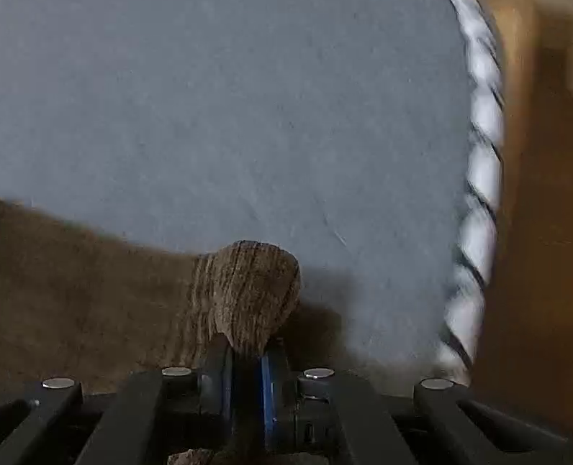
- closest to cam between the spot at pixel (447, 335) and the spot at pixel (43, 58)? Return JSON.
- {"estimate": "spot at pixel (447, 335)"}
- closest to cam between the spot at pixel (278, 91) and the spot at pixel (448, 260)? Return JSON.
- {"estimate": "spot at pixel (448, 260)"}
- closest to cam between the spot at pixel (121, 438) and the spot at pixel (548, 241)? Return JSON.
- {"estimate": "spot at pixel (121, 438)"}
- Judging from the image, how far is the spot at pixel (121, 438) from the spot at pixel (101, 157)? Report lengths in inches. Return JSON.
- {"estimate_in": 9.3}
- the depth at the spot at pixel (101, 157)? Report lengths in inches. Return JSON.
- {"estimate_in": 11.1}
